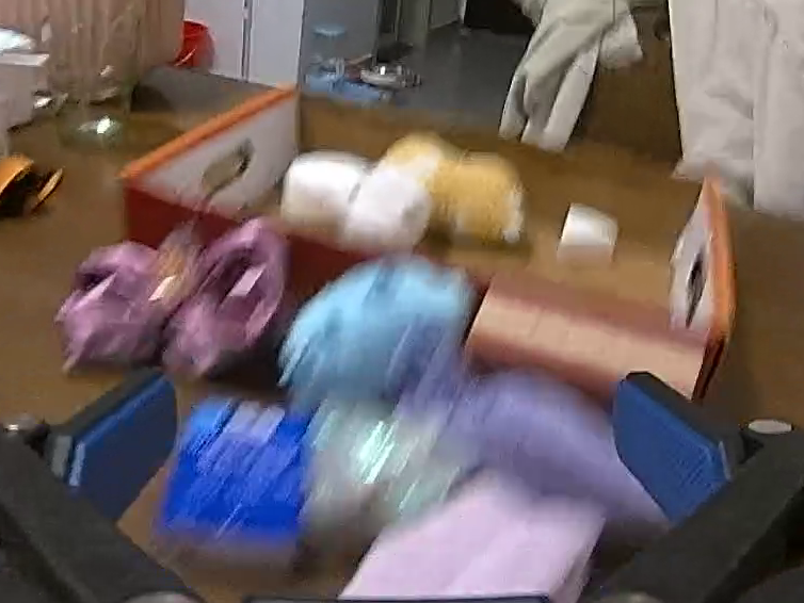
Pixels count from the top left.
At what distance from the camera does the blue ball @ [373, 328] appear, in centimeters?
31.5 cm
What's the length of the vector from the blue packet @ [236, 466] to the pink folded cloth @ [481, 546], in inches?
4.0 in
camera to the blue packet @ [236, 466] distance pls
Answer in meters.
0.294 m
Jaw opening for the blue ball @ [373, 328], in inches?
3.0 in
